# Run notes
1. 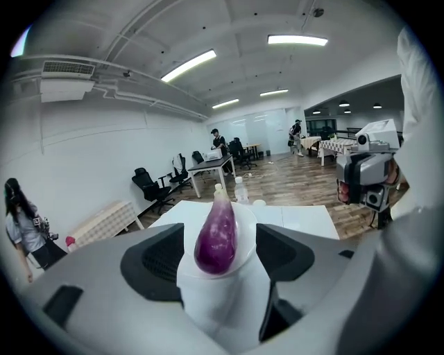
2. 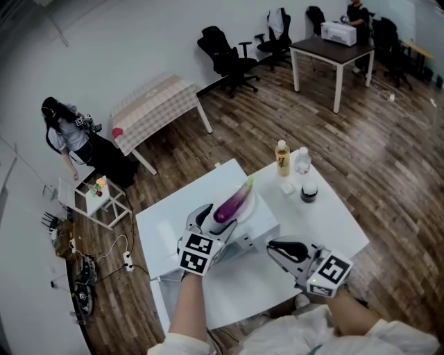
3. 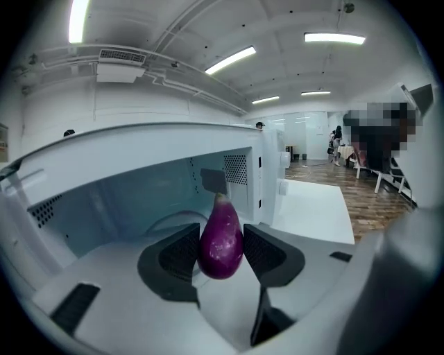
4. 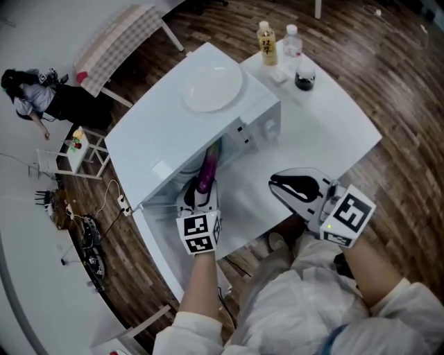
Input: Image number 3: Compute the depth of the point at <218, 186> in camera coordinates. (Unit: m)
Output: ~0.31 m.
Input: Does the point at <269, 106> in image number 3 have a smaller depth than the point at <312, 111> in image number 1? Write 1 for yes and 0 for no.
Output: 0
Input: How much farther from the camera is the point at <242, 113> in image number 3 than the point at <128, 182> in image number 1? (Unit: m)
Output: 3.63 m.
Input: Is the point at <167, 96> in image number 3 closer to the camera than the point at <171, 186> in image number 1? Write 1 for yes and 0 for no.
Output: 1
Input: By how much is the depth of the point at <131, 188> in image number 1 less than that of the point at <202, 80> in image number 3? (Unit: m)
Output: 0.89 m.
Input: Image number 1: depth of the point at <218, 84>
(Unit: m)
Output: ~3.63 m.
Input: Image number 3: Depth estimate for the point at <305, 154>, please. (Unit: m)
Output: ~4.45 m.
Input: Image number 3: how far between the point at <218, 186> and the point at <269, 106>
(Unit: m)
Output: ~6.26 m.
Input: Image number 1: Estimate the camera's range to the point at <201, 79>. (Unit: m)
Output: ~3.01 m.
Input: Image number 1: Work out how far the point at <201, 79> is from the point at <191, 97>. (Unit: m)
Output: ~1.17 m.
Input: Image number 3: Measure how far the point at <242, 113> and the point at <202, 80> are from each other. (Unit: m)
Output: ~3.33 m.
